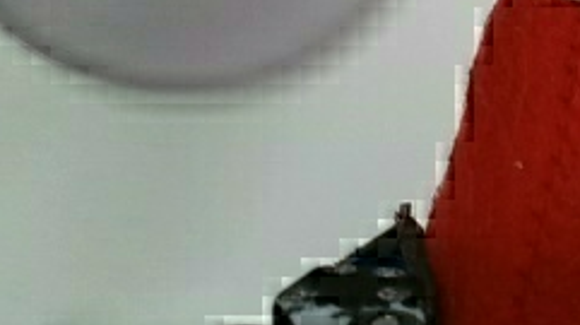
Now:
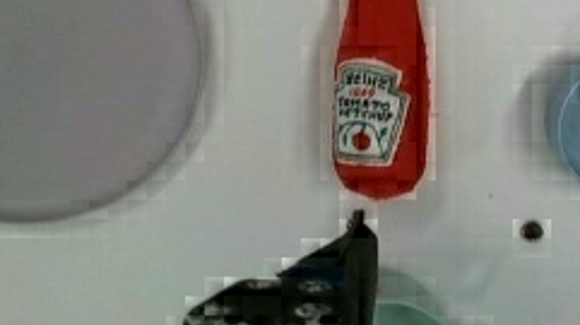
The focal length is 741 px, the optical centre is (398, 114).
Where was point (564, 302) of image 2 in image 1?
out of view
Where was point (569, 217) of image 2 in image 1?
out of view
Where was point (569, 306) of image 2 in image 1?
out of view
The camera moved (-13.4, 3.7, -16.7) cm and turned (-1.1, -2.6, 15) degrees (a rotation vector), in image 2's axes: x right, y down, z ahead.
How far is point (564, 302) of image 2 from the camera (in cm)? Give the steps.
Match in image 1: out of view, so can't triangulate
Depth by eye ≈ 48.3 cm
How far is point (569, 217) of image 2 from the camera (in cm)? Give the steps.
Match in image 1: out of view, so can't triangulate
Depth by eye ≈ 49.0 cm
